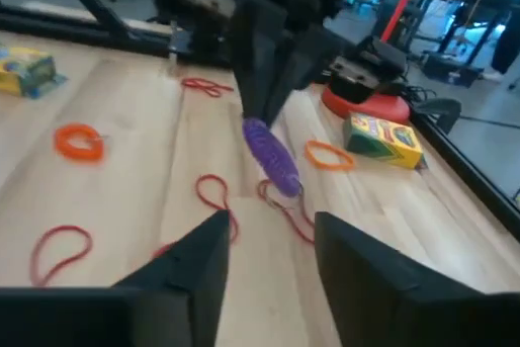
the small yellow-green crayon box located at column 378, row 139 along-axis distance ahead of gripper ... 32.0 centimetres
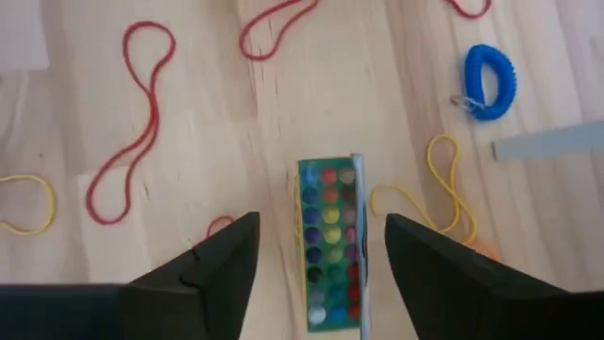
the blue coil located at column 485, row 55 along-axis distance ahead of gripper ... 15.3 centimetres
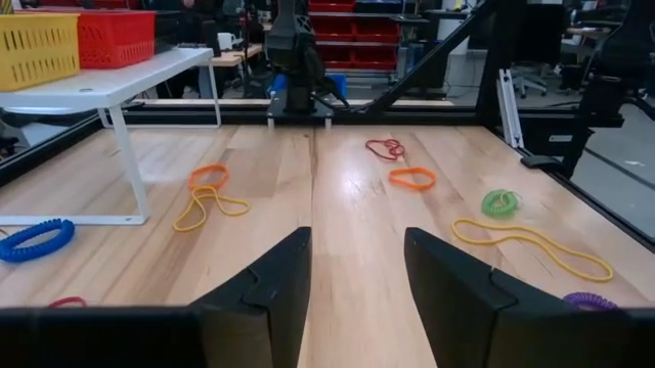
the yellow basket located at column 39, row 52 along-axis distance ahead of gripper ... 21.4 centimetres
